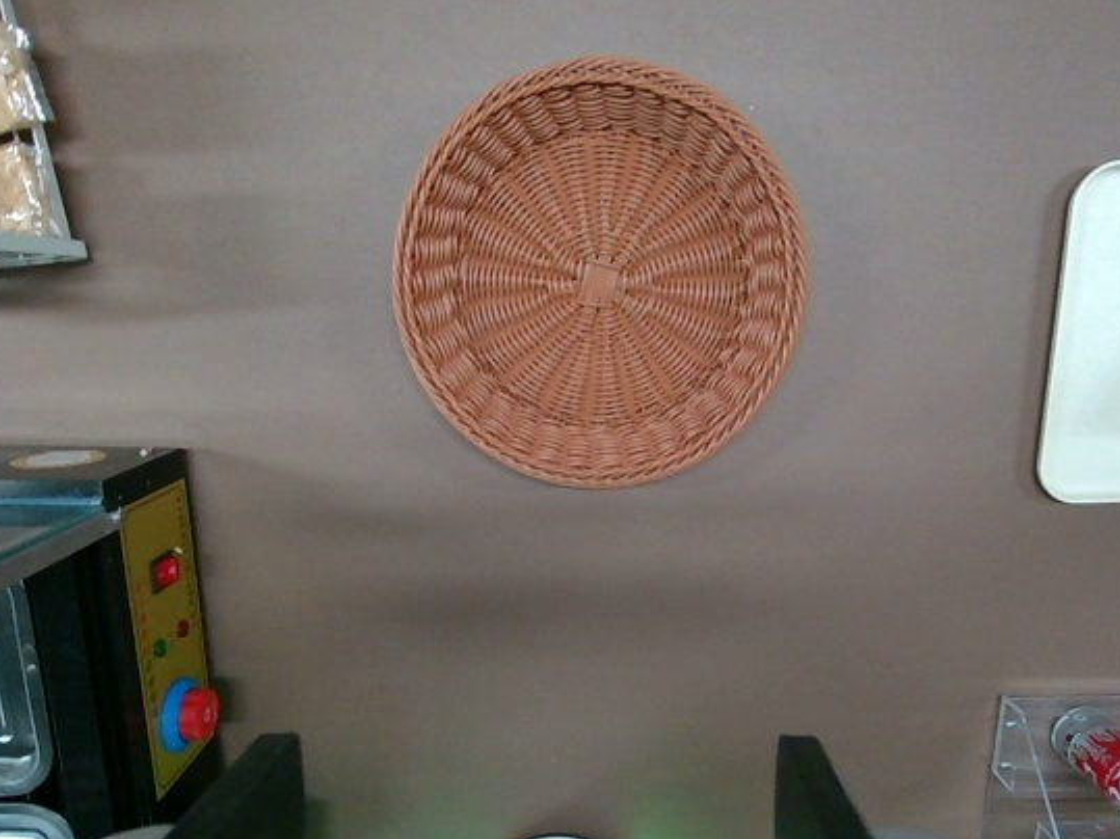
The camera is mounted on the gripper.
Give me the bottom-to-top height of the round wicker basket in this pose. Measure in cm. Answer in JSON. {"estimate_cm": 6}
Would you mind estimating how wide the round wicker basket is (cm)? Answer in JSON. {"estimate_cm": 29}
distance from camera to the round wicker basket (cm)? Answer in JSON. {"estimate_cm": 60}
